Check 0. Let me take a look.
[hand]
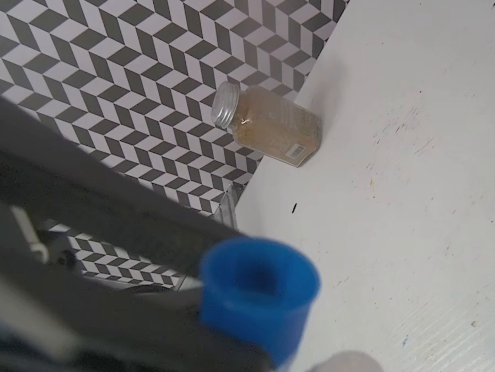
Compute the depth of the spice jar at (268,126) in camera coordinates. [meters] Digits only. 0.387
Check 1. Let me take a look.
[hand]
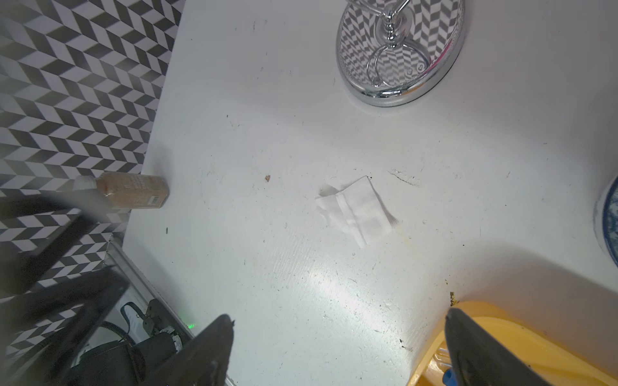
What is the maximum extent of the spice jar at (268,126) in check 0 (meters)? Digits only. 0.124
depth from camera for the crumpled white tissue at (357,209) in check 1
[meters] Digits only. 0.276
